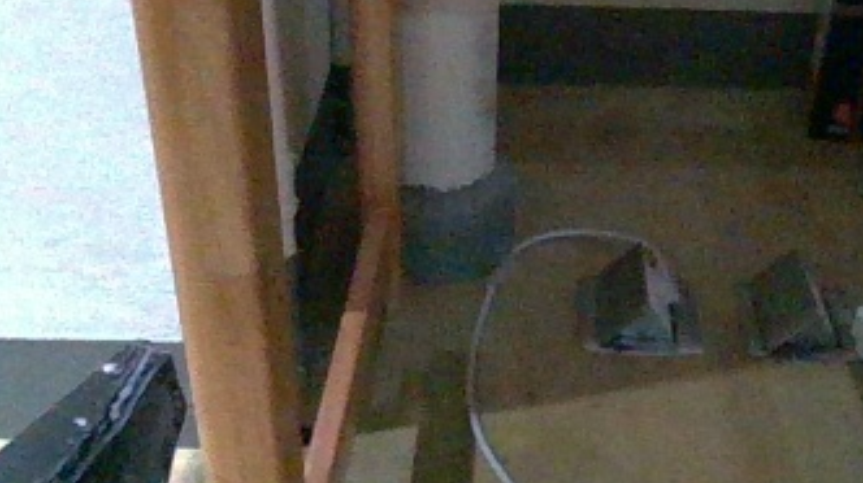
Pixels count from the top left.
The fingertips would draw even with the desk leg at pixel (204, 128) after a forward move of 23.3 cm.
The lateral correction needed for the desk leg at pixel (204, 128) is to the left.
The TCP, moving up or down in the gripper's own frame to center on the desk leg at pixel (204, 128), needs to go 9.4 cm down.
